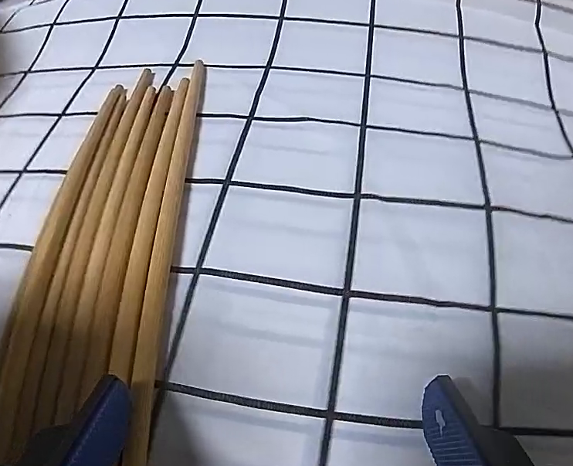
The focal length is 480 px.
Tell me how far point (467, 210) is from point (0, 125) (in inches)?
8.70

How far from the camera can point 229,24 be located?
0.236m

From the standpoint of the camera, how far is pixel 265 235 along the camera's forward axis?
158 mm

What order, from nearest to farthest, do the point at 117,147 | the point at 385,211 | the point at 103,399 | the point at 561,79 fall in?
the point at 103,399 → the point at 385,211 → the point at 117,147 → the point at 561,79

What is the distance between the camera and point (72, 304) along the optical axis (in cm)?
13.9

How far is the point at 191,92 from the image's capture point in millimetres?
205

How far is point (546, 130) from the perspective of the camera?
7.45 inches

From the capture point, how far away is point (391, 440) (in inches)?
4.55

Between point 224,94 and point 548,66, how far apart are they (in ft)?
0.548

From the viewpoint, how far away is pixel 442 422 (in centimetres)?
10.0

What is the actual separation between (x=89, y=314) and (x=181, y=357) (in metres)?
0.033

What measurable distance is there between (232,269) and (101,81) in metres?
0.139

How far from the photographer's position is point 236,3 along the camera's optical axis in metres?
0.240

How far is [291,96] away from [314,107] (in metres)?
0.013

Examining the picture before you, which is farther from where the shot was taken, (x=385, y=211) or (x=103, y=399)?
(x=385, y=211)

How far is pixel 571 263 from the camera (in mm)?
144

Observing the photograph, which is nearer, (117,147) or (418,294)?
(418,294)

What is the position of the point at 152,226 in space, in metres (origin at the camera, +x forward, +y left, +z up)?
(0.158, 0.046, 0.003)

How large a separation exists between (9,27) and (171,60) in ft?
0.453

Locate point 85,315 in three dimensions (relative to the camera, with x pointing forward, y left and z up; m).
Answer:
(0.136, 0.062, -0.025)

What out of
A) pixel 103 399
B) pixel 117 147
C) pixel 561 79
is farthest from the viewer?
pixel 561 79

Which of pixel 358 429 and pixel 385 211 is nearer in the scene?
pixel 358 429

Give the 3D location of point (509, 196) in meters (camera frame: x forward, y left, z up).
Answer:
(0.164, -0.083, 0.015)
